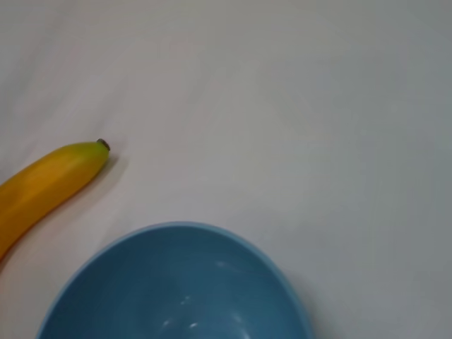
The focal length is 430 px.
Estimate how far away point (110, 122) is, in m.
0.414
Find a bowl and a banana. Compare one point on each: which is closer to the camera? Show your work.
Bowl: at (173, 280), depth: about 27.1 cm
Banana: at (43, 185), depth: about 35.2 cm
Compare the depths: 27.1 < 35.2
Answer: bowl
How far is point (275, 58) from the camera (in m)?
0.380
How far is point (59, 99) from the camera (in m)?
0.459
